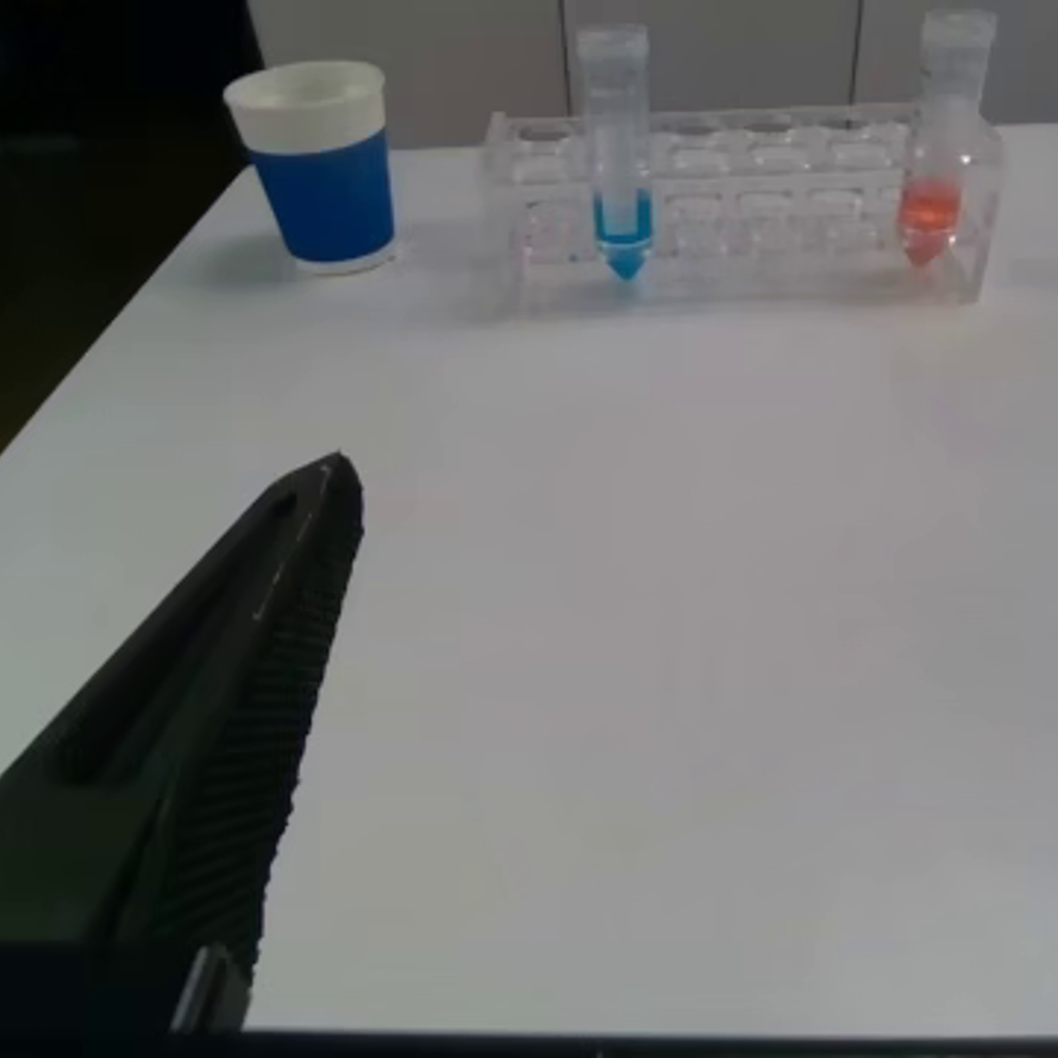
the blue-banded paper cup aperture needed:
6.3 cm.
the blue-banded paper cup len:
10.5 cm.
